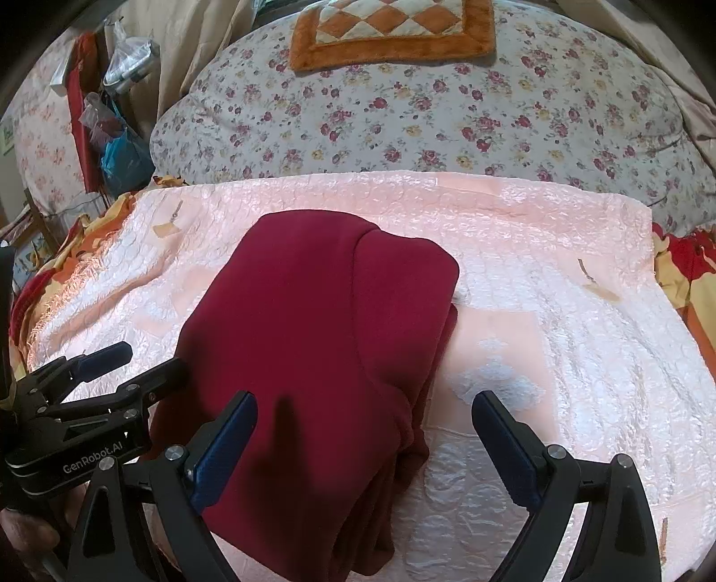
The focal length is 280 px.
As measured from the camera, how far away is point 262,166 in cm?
47.2

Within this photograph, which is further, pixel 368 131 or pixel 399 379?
pixel 368 131

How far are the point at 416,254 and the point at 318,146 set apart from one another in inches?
15.22

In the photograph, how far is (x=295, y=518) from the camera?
96mm

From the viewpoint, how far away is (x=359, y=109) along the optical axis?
387 mm

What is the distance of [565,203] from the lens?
30.6cm

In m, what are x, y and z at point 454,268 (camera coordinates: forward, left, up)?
(0.188, -0.067, 0.034)

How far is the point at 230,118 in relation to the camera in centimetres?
46.9

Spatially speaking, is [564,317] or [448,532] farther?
[564,317]

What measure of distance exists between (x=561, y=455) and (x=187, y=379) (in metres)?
0.194

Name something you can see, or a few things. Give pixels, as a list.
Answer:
- orange checked mat [394, 32]

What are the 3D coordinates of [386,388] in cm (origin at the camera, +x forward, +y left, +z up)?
(13.0, -1.3, -3.5)

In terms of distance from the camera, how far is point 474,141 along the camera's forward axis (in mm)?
354

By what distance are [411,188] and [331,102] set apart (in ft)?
0.804

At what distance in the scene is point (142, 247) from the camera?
394 mm

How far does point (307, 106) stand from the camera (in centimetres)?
41.8

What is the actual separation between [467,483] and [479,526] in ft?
0.103

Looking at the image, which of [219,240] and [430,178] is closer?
[430,178]
